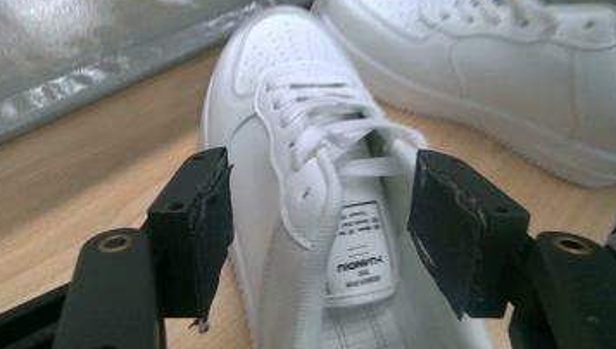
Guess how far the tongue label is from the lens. 17.0 cm
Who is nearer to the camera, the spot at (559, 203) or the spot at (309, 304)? The spot at (309, 304)
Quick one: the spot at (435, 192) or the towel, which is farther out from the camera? Towel not visible
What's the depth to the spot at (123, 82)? 24.9 cm
